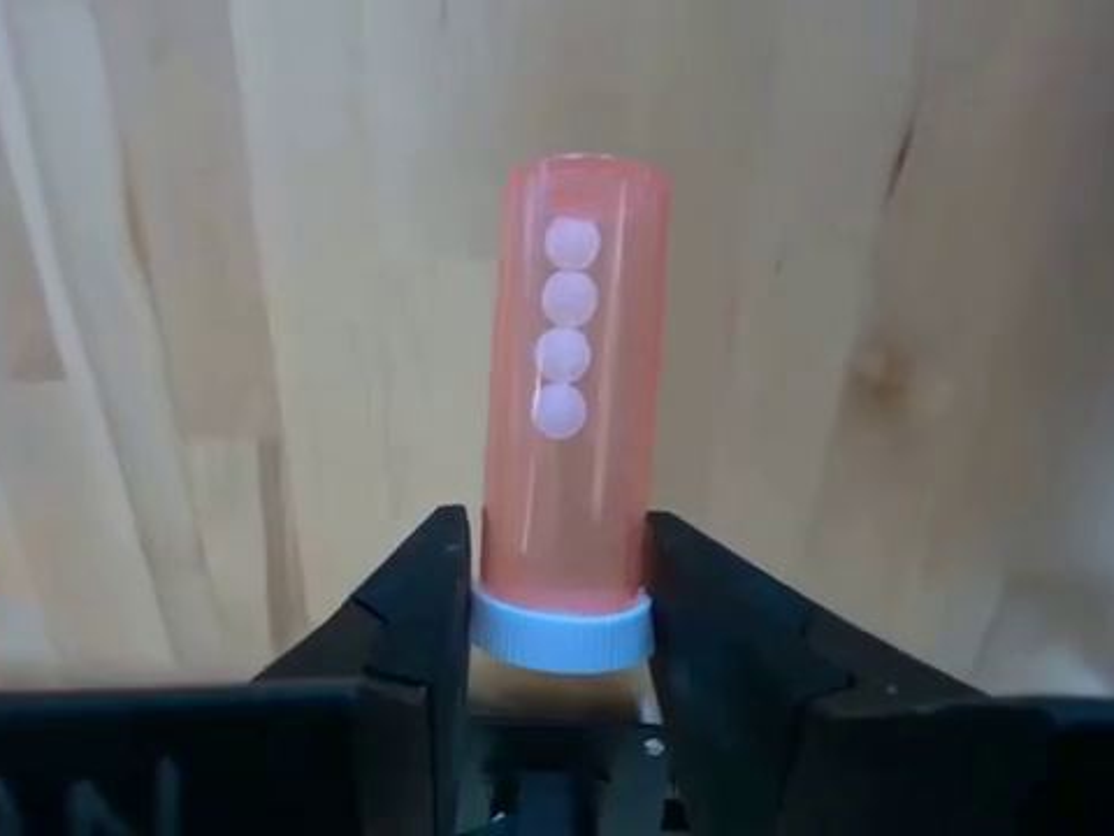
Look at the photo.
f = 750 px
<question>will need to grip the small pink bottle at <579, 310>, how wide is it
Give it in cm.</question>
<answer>2.2 cm</answer>
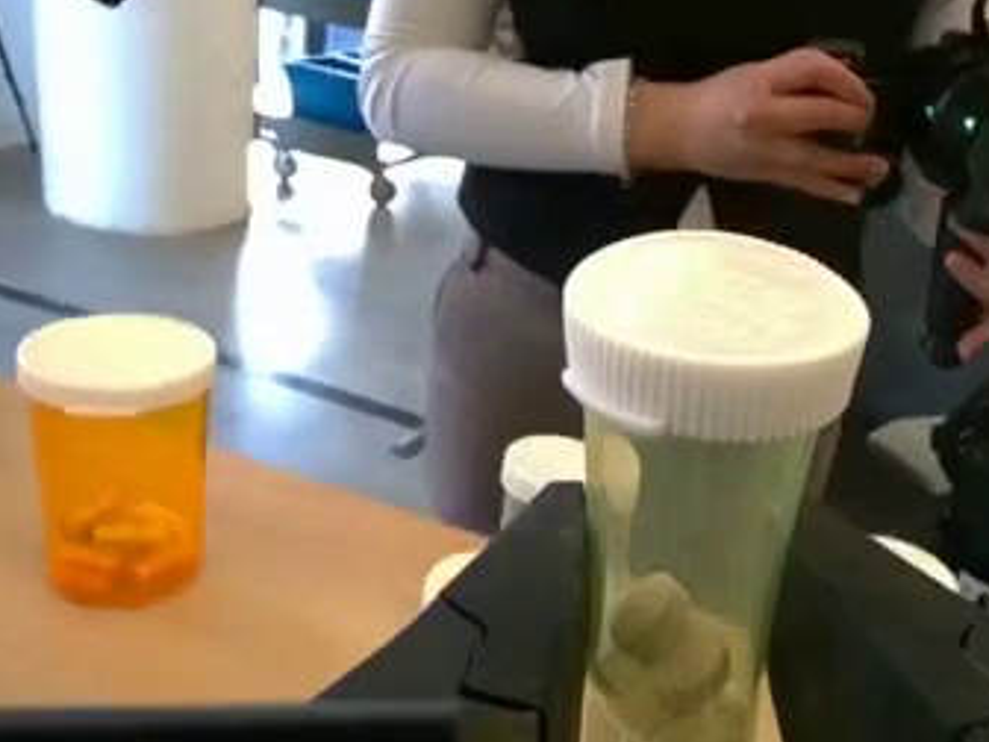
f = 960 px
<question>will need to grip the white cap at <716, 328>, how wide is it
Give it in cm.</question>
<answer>2.6 cm</answer>
